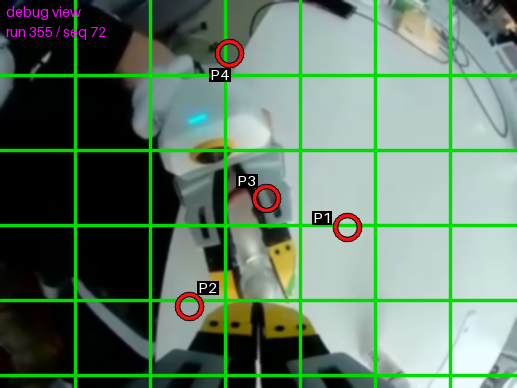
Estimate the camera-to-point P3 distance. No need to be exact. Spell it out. sixteen centimetres
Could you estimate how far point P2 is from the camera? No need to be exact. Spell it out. twenty-two centimetres
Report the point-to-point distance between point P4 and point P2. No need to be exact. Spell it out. one hundred thirty-six centimetres
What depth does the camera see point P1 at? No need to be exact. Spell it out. twenty-three centimetres
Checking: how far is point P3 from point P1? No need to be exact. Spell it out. thirteen centimetres
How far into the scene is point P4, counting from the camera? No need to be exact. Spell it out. one hundred ten centimetres
